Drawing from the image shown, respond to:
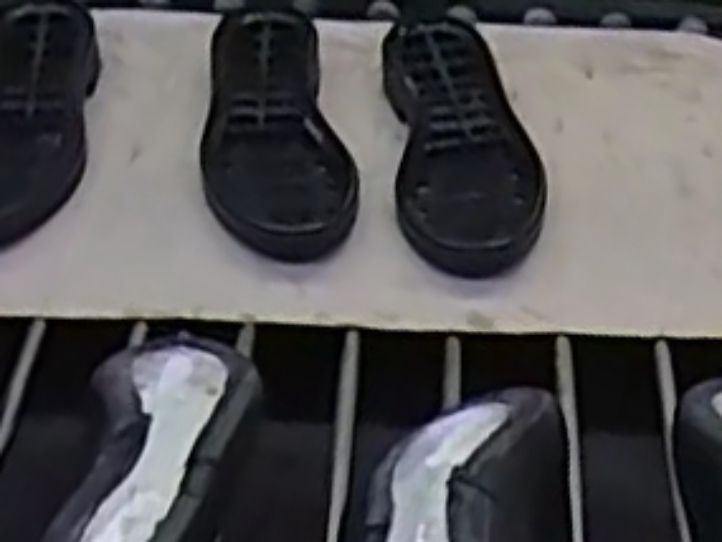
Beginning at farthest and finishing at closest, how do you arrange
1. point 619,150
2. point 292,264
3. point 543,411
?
1. point 619,150
2. point 292,264
3. point 543,411

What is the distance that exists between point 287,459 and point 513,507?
0.904ft

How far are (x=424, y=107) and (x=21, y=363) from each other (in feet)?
1.025

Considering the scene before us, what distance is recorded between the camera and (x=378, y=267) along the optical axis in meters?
0.871

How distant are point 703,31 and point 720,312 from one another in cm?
34.0

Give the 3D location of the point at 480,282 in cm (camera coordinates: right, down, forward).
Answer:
(7.0, 0.7, 86.1)

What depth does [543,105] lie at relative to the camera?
39.40 inches

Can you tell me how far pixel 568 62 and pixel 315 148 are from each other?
22.4 cm

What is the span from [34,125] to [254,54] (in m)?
0.154

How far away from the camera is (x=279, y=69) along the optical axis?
1.008 m

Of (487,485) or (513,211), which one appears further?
(513,211)

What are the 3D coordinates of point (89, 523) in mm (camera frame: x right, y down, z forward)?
(-111, 103, 606)

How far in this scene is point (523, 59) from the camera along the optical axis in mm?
1056

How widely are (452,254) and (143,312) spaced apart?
184 mm

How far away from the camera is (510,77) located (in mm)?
1025

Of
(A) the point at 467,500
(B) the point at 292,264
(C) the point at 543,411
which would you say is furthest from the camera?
(B) the point at 292,264

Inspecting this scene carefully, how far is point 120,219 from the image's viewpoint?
0.916 meters

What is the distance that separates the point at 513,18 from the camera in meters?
1.105

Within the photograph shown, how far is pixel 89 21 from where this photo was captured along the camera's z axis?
105.8 cm

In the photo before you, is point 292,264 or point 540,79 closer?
point 292,264

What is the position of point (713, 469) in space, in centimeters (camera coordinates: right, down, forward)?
(16.0, 9.1, 65.4)

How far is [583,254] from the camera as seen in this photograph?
2.861 ft
